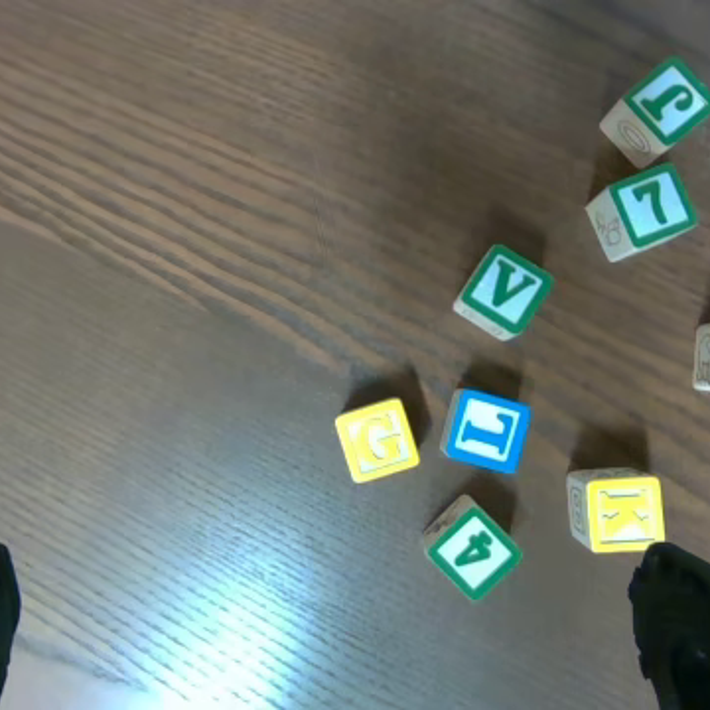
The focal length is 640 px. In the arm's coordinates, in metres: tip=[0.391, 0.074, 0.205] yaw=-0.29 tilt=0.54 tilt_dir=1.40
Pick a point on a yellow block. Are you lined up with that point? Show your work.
Yellow block: at (373, 426)
Where the gripper would land: (344, 466)
Error right in the image ≈ 0.013 m
Error up in the image ≈ 0.017 m
Image right, in the arm's axes = (cos(yaw), sin(yaw)) = (cos(-0.29), sin(-0.29)) = (0.958, -0.286)
Image up, in the arm's axes = (-sin(yaw), cos(yaw)) = (0.286, 0.958)
Move = error right × image right + error up × image up = 0.013 × (0.958, -0.286) + 0.017 × (0.286, 0.958) = (0.017, 0.013) m
New position = tip + move = (0.391, 0.074) + (0.017, 0.013) = (0.408, 0.087) m
Length of the move = √(0.017² + 0.013²) = 0.021 m
Lined up (within 0.02 m)? 0.021 ≥ 0.02, so no
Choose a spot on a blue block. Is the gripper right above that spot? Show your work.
Blue block: at (486, 426)
Where the gripper would land: (344, 466)
Error right in the image ≈ 0.060 m
Error up in the image ≈ 0.018 m
Image right, in the arm's axes = (cos(yaw), sin(yaw)) = (cos(-0.29), sin(-0.29)) = (0.958, -0.286)
Image up, in the arm's axes = (-sin(yaw), cos(yaw)) = (0.286, 0.958)
Move = error right × image right + error up × image up = 0.060 × (0.958, -0.286) + 0.018 × (0.286, 0.958) = (0.063, 0.000) m
New position = tip + move = (0.391, 0.074) + (0.063, 0.000) = (0.454, 0.074) m
Length of the move = √(0.063² + 0.000²) = 0.063 m
Lined up (within 0.02 m)? 0.063 ≥ 0.02, so no
